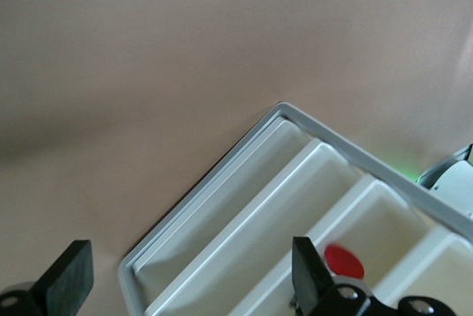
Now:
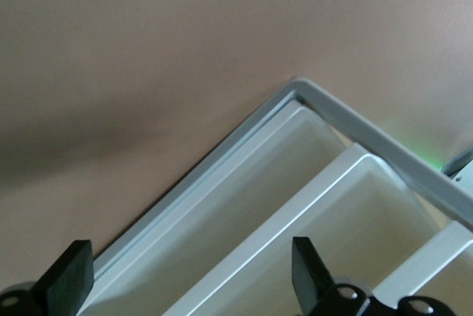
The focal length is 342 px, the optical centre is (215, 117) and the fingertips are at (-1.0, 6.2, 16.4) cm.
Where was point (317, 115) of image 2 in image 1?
[296, 126]
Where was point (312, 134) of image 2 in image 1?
[295, 140]
